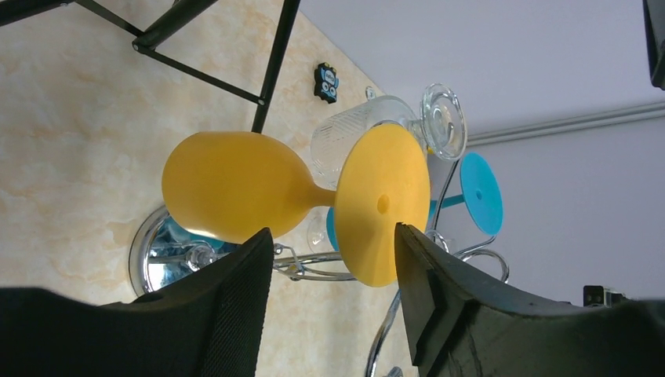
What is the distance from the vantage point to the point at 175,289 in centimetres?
8.0

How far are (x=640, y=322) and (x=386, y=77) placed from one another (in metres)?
0.824

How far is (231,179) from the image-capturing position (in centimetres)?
20.3

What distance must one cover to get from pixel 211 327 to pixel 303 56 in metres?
0.627

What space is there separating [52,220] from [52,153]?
0.213 feet

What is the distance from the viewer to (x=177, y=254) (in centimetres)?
39.6

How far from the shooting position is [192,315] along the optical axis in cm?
6.2

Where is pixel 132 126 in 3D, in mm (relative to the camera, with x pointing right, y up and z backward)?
(-237, 71, -386)

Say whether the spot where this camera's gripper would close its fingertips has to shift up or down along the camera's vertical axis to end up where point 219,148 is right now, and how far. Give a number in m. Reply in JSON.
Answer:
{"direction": "up", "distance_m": 0.045}

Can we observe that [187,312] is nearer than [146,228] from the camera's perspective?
Yes

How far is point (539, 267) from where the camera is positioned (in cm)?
84.8

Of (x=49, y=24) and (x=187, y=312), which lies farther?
(x=49, y=24)

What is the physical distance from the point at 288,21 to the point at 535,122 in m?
0.863

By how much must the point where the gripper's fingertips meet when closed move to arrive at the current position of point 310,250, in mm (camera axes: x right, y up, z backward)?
(-50, -90, -454)

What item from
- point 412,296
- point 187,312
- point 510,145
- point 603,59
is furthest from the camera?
point 510,145

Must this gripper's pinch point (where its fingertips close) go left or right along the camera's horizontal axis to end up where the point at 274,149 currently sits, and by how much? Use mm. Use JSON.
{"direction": "left", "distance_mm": 39}

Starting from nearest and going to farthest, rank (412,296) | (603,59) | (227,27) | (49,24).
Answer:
(412,296) → (49,24) → (227,27) → (603,59)

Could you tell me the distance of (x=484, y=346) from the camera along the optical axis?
0.061m

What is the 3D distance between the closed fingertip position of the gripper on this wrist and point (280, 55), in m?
0.230

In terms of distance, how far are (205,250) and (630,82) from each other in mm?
920

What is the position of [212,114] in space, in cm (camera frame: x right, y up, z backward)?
(-17.5, 10.3, -47.1)

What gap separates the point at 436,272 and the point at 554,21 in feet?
2.317

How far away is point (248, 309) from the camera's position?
0.100m

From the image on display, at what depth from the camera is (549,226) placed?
2.825ft

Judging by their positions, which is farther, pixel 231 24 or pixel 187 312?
pixel 231 24

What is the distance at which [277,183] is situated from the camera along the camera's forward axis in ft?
0.644

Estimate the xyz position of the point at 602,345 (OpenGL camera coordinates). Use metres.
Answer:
(0.030, -0.018, -0.038)
